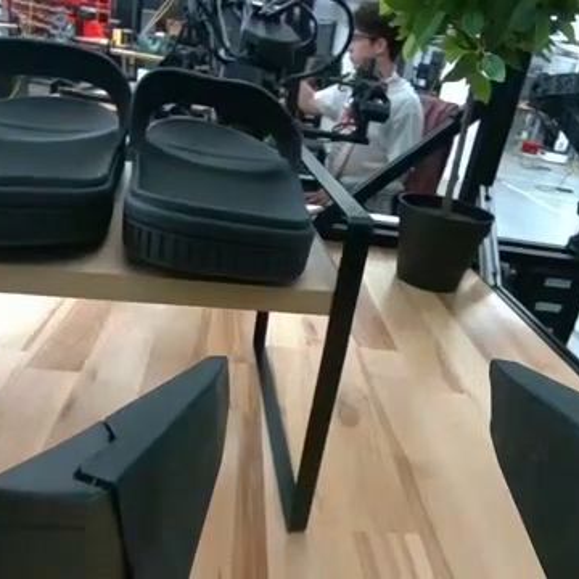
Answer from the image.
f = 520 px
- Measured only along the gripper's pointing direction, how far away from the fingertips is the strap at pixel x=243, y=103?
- 21.5 centimeters
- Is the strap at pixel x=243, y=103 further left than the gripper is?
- Yes
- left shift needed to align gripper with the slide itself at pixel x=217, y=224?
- Yes
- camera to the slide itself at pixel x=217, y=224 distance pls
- 20.8 centimeters
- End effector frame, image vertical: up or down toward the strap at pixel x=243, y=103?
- Up
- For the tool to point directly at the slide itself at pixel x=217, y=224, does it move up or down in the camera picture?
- Up
